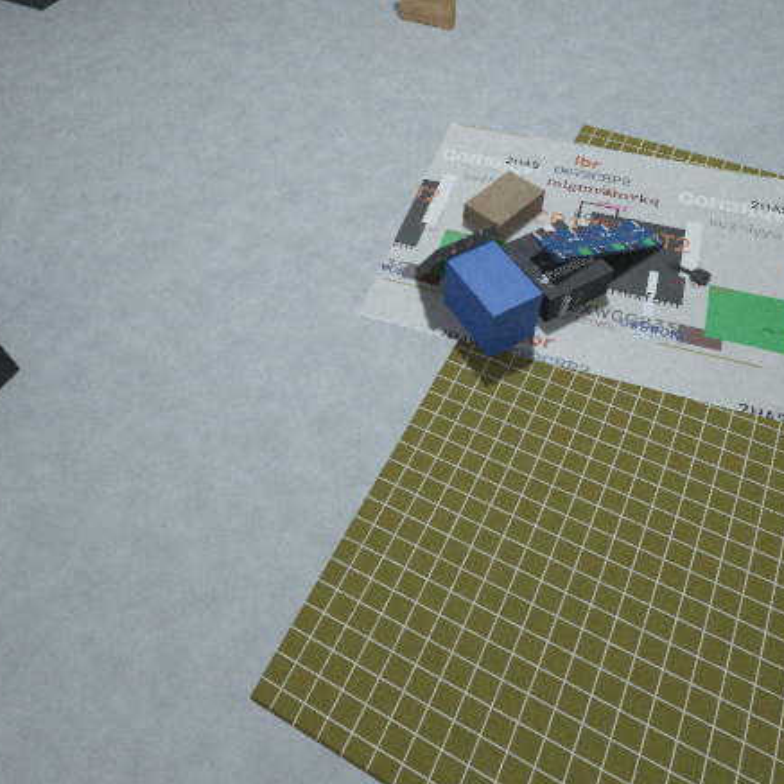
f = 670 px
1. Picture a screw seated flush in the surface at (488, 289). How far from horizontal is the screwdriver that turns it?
about 90°
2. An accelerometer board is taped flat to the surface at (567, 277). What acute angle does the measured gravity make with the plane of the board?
about 90°
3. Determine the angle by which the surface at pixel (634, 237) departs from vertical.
about 69°
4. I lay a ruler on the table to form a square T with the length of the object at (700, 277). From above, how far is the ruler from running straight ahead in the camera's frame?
about 38°
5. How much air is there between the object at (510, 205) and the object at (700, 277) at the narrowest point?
about 16.0 cm
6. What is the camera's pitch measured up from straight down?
about 33°
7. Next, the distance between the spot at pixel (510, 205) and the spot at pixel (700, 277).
about 22.3 cm
